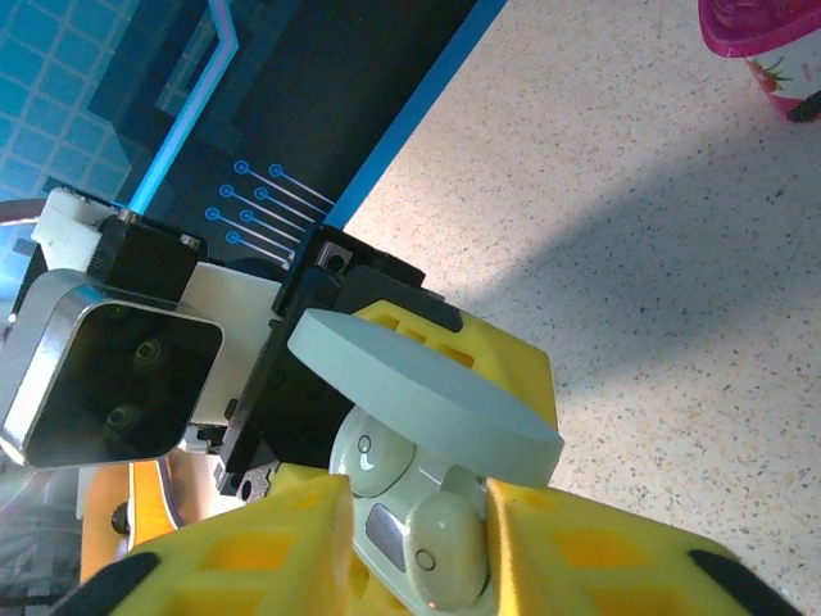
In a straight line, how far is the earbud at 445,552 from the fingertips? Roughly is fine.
around 1 centimeter
